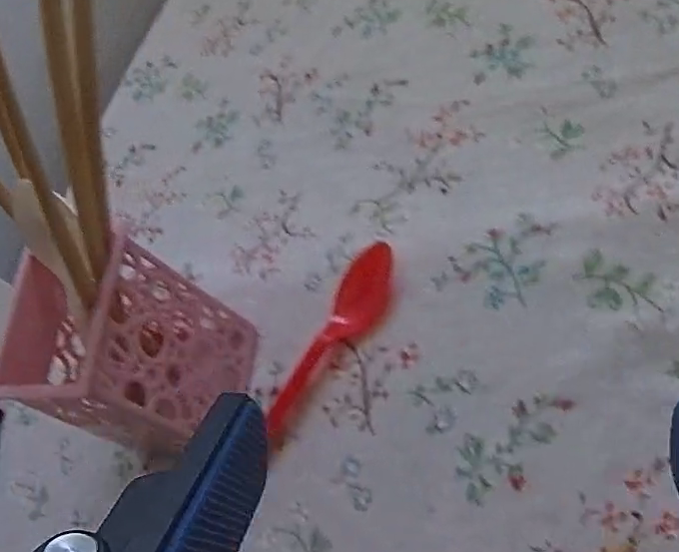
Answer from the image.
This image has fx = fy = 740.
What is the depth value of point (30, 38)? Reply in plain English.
The estimated depth of point (30, 38) from the camera is 60.8 centimetres.
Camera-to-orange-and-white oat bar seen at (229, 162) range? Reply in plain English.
This photo doesn't show any orange-and-white oat bar.
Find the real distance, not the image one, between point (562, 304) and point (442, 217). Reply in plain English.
The distance separating point (562, 304) and point (442, 217) is roughly 7.9 centimetres.
